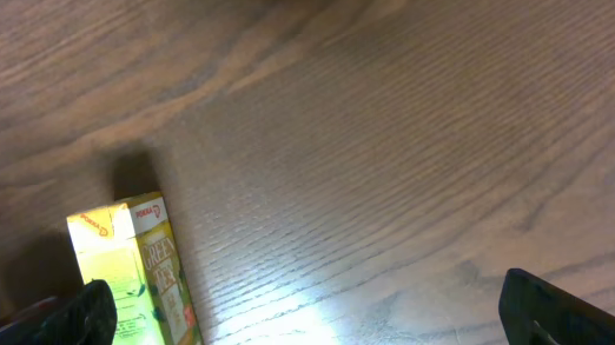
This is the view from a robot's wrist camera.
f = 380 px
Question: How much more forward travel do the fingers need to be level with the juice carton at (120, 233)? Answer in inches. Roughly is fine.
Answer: Roughly 4 in.

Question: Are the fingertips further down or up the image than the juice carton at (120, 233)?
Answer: The fingertips are further down in the image.

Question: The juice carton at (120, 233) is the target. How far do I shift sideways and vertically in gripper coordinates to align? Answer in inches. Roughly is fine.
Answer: Go 4 in left and 2 in down.

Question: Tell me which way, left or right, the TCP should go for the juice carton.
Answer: Confirmed: left.

